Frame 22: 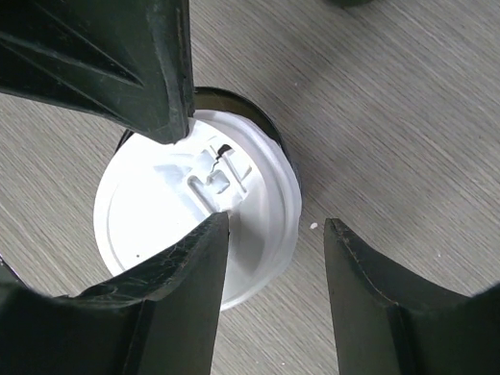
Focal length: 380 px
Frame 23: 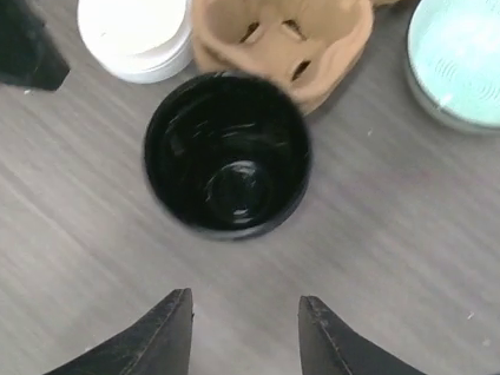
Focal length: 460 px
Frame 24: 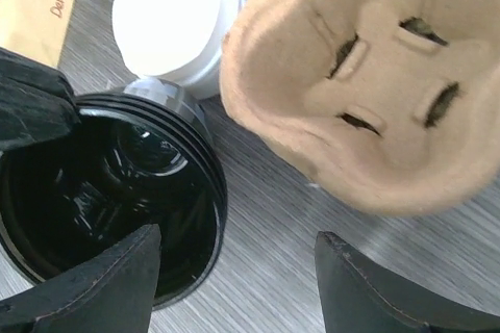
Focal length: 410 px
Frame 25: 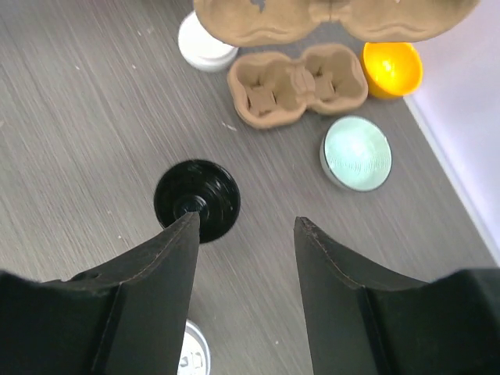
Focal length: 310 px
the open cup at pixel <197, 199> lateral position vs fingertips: Left: 0.07 meters
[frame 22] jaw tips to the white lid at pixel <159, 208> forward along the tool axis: 0.01 meters
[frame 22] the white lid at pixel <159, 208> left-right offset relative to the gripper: Left: 0.05 meters
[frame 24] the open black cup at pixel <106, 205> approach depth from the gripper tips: 0.03 meters
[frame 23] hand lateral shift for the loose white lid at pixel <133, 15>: Left: 0.09 meters
